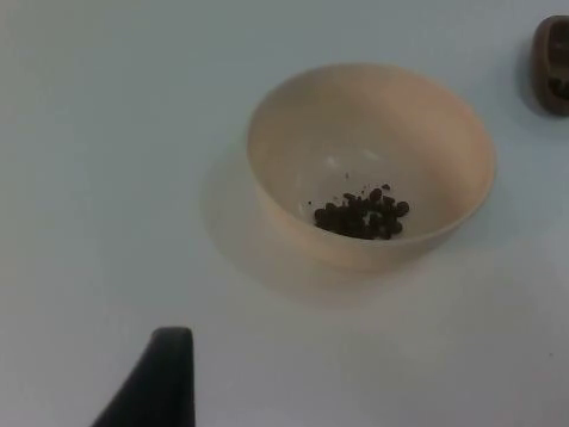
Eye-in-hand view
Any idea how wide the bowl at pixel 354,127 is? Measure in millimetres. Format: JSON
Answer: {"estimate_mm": 142}
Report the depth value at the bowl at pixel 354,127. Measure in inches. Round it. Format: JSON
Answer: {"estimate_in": 20}
